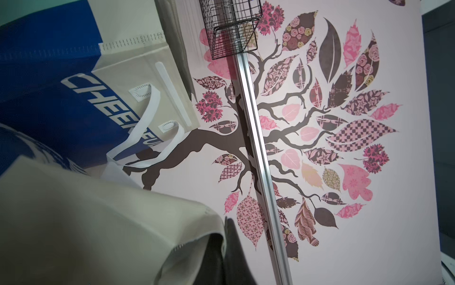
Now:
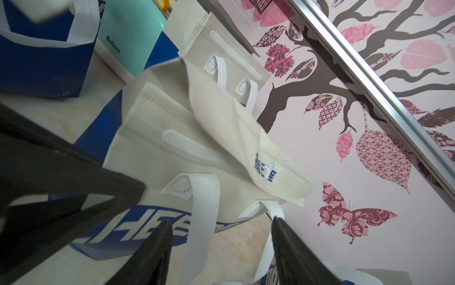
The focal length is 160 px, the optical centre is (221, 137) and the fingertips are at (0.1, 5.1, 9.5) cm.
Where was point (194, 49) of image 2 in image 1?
[127, 65]
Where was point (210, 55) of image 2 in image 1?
[145, 82]
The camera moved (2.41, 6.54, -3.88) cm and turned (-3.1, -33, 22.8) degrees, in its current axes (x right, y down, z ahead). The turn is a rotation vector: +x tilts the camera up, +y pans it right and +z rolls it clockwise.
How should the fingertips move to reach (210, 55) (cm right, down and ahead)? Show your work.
Match in image 1: (145, 82)
Lens distortion: small, but non-square pixels can throw off triangulation
Estimated depth ≈ 26.5 cm
Right of the camera ≈ -1.8 cm
Down from the camera ≈ -12.5 cm
From the fingertips = (right, down, depth) - fingertips = (-1.8, -12.5, 26.5) - (0.1, 5.1, 9.5) = (-1.9, -17.6, 17.0) cm
Between the fingers? no
